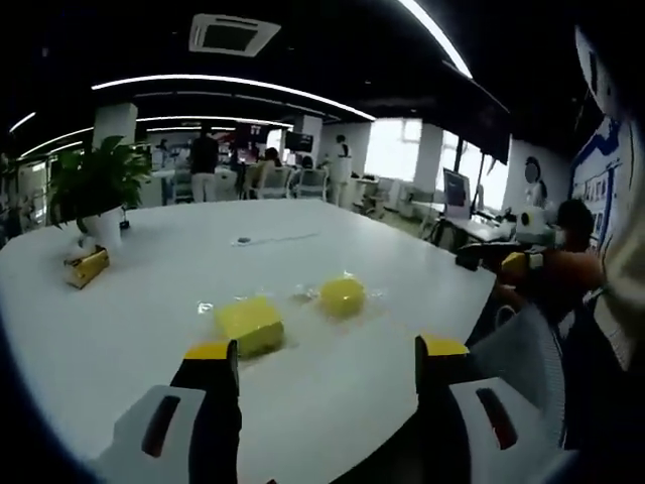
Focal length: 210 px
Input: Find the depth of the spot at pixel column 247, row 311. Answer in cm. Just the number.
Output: 28.2
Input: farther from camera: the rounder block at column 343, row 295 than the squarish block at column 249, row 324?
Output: yes
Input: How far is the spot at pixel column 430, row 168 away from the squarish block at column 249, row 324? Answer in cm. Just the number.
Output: 522.8
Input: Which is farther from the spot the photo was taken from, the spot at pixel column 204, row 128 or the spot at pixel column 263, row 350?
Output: spot at pixel column 204, row 128
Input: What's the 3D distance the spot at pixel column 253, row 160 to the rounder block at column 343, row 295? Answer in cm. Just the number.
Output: 353.3
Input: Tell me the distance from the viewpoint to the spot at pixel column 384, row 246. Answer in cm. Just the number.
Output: 73.4
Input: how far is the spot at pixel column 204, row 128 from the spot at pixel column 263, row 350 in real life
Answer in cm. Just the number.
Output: 298.7
